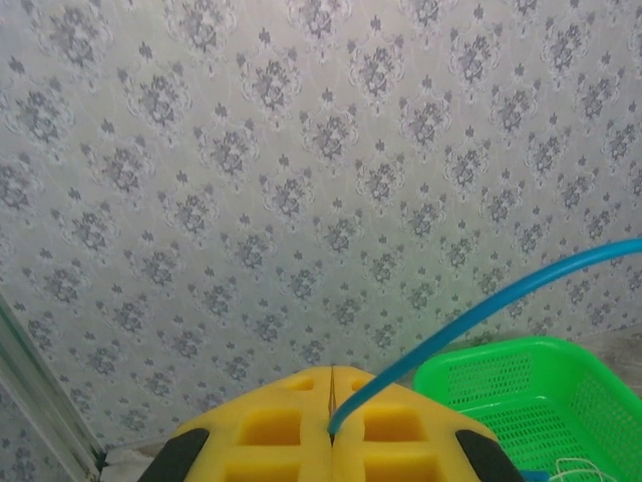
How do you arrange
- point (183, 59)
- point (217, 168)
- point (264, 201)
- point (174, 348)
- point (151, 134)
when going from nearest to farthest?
point (183, 59)
point (151, 134)
point (217, 168)
point (264, 201)
point (174, 348)

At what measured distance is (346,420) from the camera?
2.58 inches

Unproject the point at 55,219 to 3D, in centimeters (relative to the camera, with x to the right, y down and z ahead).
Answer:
(-30.1, -2.5, 43.4)

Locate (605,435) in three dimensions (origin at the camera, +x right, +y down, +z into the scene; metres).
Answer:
(0.367, 0.254, 0.511)

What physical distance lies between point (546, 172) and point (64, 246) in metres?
0.618

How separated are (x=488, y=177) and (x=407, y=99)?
0.525ft

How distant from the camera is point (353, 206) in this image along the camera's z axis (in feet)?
1.646

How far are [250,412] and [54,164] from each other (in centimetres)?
44.7

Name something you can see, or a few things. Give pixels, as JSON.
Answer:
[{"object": "blue strand", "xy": [482, 312]}]

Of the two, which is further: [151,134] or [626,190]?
[626,190]

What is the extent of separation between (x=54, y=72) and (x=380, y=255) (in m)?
0.418

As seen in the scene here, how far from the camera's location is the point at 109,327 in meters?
0.515

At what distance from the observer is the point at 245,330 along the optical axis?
1.841ft

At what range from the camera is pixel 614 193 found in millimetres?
577

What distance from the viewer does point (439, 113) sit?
1.530 feet

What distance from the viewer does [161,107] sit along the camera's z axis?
1.322 feet

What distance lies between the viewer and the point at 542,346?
575 millimetres

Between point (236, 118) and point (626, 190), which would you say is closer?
point (236, 118)
